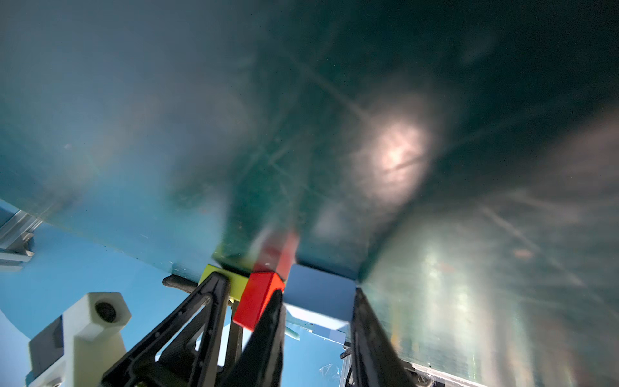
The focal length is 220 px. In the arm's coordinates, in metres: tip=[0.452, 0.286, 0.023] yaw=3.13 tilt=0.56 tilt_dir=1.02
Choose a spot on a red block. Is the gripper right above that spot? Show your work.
Red block: at (265, 282)
Going straight down, the gripper lands at: (318, 314)
Error right in the image ~ -0.035 m
Error up in the image ~ -0.031 m, ignoring height (the point only appears above the landing spot because of the viewpoint)
Image right, in the arm's axes = (cos(yaw), sin(yaw)) = (cos(3.13), sin(3.13)) = (-1.000, 0.012)
Image up, in the arm's axes = (-sin(yaw), cos(yaw)) = (-0.012, -1.000)
Move = error right * image right + error up * image up = -0.035 * (-1.000, 0.012) + (-0.031) * (-0.012, -1.000) = (0.035, 0.031) m
New position = tip + move = (0.452, 0.286) + (0.035, 0.031) = (0.487, 0.317) m
Distance to move = sqrt(0.035**2 + 0.031**2) = 0.047 m
Lined up (within 0.02 m)? 0.047 >= 0.02, so no
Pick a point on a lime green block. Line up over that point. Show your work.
Lime green block: at (237, 280)
Going straight down, the gripper lands at: (318, 314)
Error right in the image ~ -0.062 m
Error up in the image ~ -0.059 m, ignoring height (the point only appears above the landing spot because of the viewpoint)
Image right, in the arm's axes = (cos(yaw), sin(yaw)) = (cos(3.13), sin(3.13)) = (-1.000, 0.012)
Image up, in the arm's axes = (-sin(yaw), cos(yaw)) = (-0.012, -1.000)
Move = error right * image right + error up * image up = -0.062 * (-1.000, 0.012) + (-0.059) * (-0.012, -1.000) = (0.063, 0.058) m
New position = tip + move = (0.452, 0.286) + (0.063, 0.058) = (0.515, 0.344) m
Distance to move = sqrt(0.063**2 + 0.058**2) = 0.086 m
Lined up before the move (within 0.02 m)? 0.086 >= 0.02, so no
